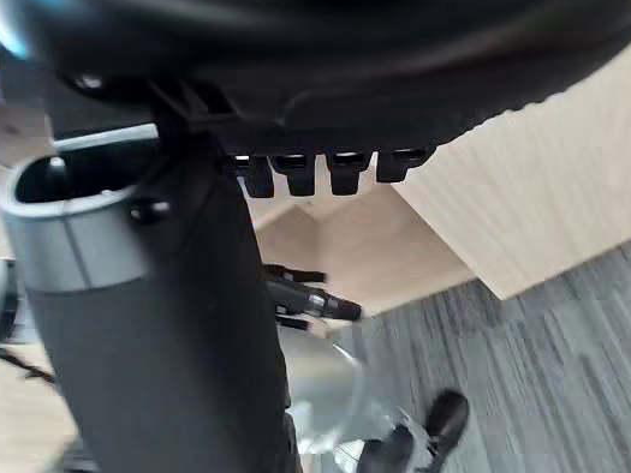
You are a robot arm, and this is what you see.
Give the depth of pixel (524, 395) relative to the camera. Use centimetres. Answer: About 63.7 centimetres.
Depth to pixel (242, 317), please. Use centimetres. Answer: About 6.4 centimetres.
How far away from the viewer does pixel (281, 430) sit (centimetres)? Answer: About 7.7 centimetres.
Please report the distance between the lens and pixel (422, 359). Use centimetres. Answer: About 77.6 centimetres.
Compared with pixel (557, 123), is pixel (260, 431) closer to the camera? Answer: Yes.
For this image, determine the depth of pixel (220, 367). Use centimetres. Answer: About 5.9 centimetres.
